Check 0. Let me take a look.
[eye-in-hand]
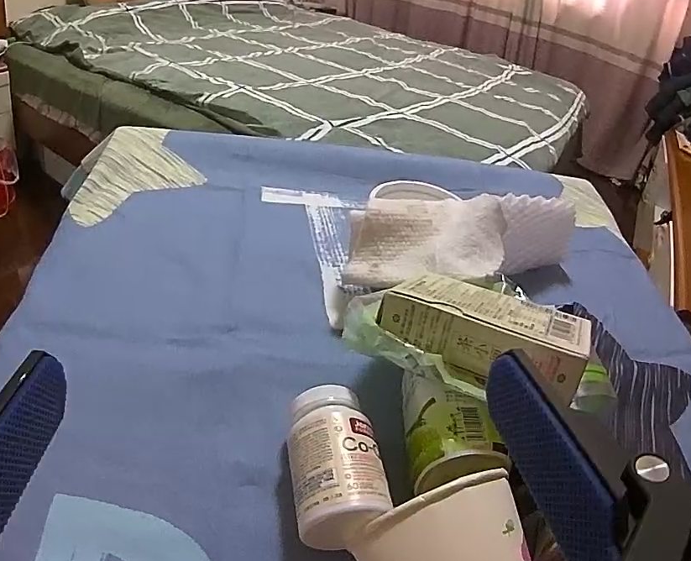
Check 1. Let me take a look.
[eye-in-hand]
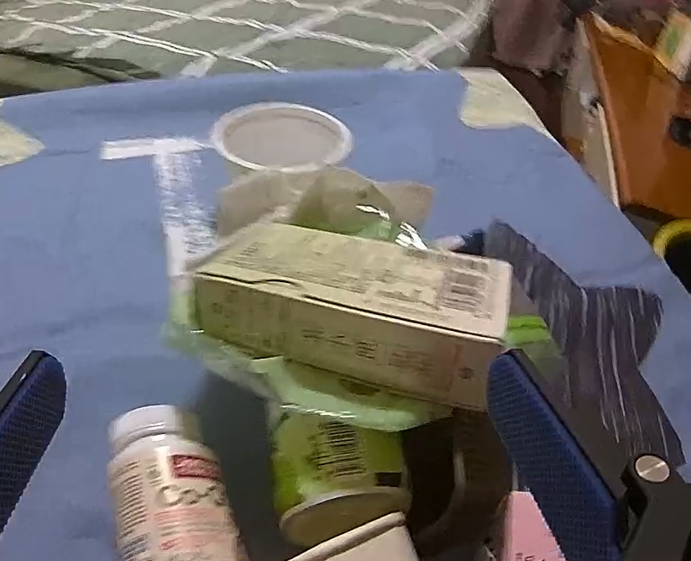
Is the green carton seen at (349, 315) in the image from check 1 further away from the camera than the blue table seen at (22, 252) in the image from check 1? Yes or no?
no
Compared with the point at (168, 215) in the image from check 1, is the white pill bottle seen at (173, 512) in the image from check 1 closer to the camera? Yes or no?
yes
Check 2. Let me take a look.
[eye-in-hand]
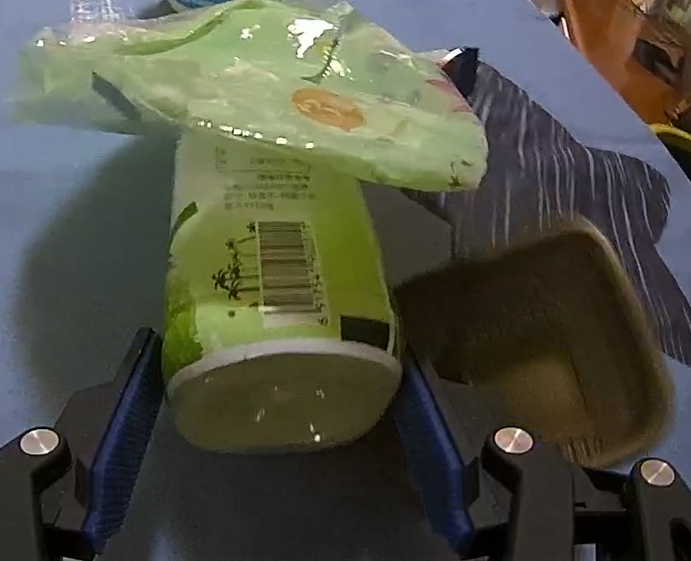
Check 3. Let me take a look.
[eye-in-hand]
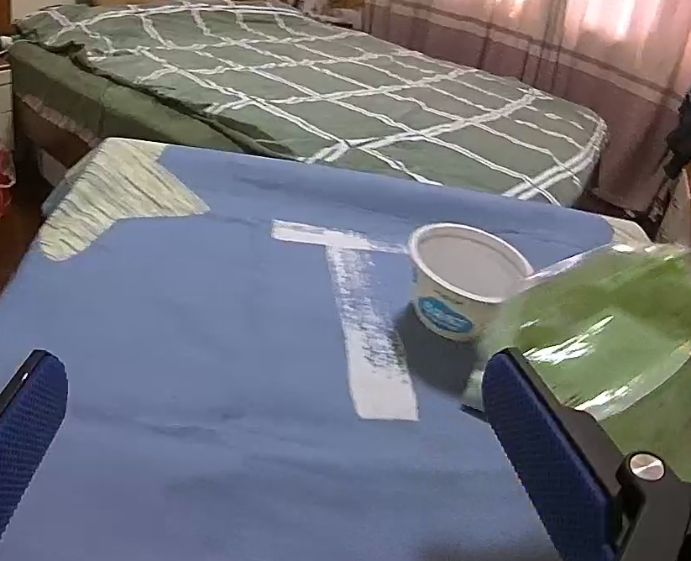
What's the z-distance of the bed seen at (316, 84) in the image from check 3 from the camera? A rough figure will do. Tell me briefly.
Maybe 154 cm.
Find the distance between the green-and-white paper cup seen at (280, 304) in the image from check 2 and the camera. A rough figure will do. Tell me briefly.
Depth: 9 cm.
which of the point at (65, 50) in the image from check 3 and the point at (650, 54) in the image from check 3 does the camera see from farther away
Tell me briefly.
That's the point at (650, 54) in the image from check 3.
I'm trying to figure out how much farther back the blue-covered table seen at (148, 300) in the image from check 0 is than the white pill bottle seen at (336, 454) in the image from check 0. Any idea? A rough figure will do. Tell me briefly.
Approximately 12 cm.
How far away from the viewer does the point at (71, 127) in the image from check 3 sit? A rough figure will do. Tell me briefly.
The point at (71, 127) in the image from check 3 sits about 141 cm away.
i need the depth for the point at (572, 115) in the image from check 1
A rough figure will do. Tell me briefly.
Around 176 cm.
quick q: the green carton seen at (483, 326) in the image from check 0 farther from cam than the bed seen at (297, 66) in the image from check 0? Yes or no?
no
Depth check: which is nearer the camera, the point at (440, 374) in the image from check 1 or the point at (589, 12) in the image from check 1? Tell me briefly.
I'd say the point at (440, 374) in the image from check 1.
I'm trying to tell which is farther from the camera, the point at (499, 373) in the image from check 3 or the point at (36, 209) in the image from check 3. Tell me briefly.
The point at (36, 209) in the image from check 3, it's more distant.
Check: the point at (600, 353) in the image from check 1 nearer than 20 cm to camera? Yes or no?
no
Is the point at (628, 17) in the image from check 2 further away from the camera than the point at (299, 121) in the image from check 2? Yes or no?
yes
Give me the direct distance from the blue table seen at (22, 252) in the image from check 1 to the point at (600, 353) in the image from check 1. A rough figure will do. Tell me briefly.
Around 38 cm.
